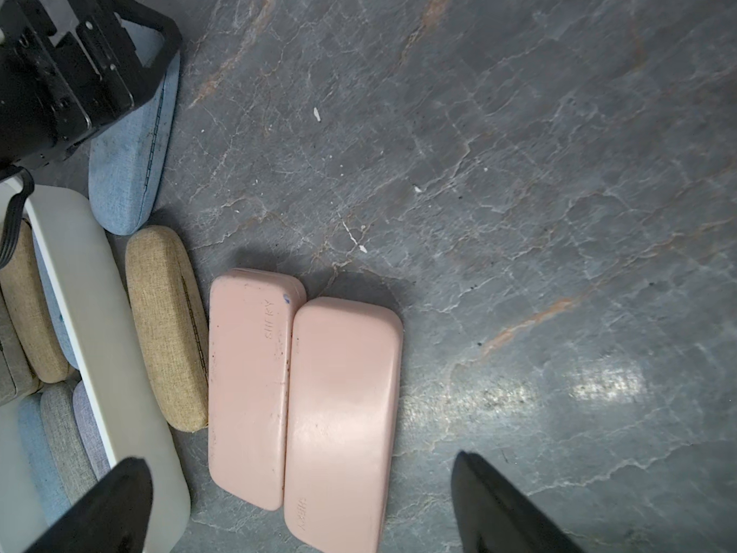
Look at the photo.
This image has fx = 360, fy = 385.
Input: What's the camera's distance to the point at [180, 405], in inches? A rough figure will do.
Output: 11in.
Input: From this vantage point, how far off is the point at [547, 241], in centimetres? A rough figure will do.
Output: 22cm.
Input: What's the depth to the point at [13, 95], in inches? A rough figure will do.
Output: 7in.
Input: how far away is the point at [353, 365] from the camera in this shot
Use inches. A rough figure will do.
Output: 9in.
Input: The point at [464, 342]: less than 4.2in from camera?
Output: Nope.
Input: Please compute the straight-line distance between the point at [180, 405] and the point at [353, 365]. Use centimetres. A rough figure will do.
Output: 15cm.
